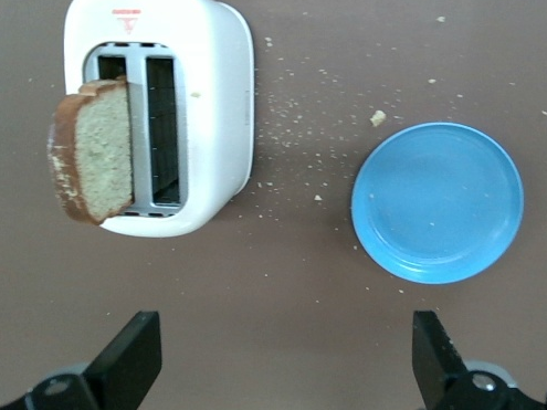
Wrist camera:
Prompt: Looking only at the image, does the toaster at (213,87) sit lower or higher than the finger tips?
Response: The toaster at (213,87) is higher in the image.

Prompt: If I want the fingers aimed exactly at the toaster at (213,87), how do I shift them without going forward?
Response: Approximately 7.5 cm to the left and 10.4 cm up.

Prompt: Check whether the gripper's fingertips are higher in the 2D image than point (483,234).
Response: No.

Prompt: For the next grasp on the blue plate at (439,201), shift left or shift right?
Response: Pretty sure it's right.

